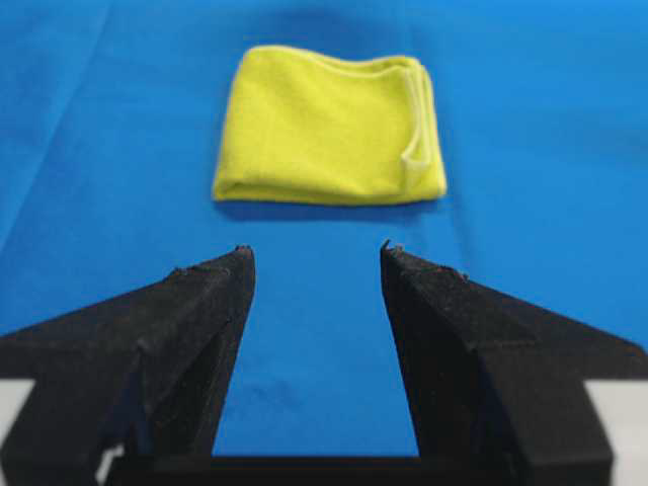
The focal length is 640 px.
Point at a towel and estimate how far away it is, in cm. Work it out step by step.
Pixel: (326, 128)
Edge pixels: (224, 123), (436, 130)
Size in pixels = sqrt((436 - 224)^2 + (130 - 123)^2) = 212 px
True size ≈ 14.5 cm
Depth = focal length * true size / size in pixels = 640 * 14.5 / 212 = 43.8 cm
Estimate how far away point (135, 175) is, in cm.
42.6
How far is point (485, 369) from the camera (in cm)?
8.9
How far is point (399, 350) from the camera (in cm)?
14.5
